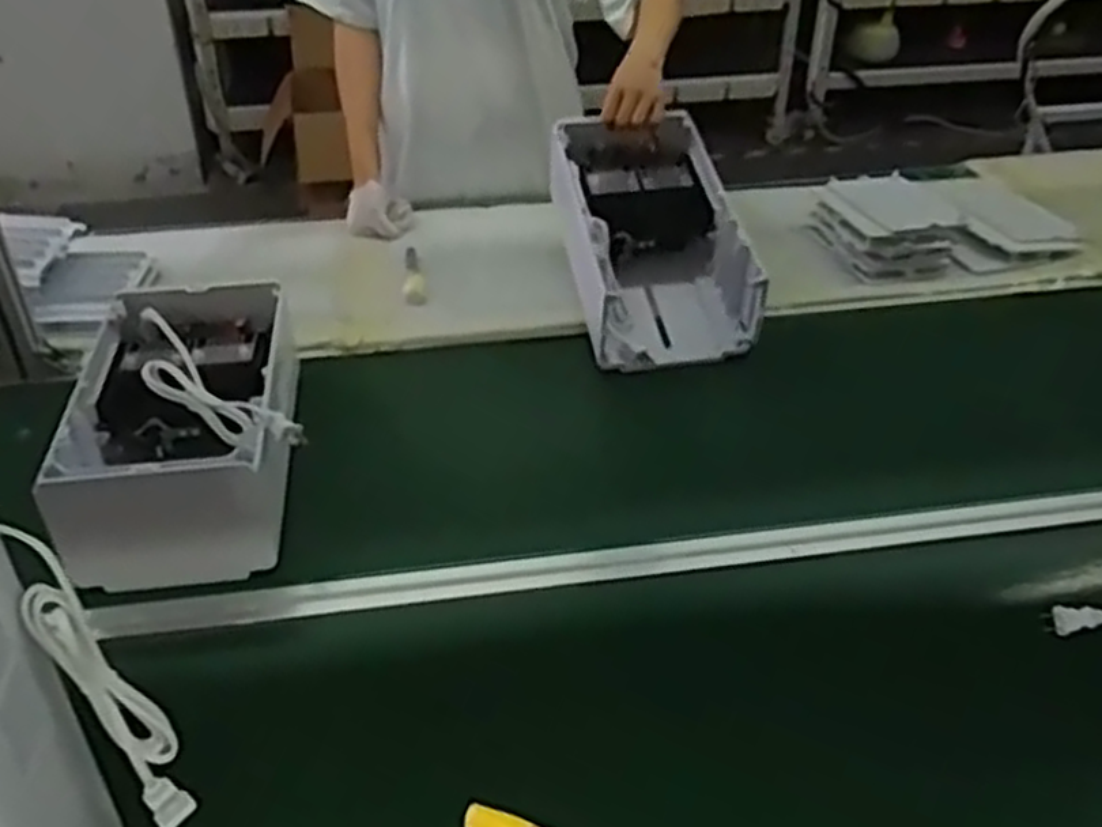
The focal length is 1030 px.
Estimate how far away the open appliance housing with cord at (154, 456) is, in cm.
109.0
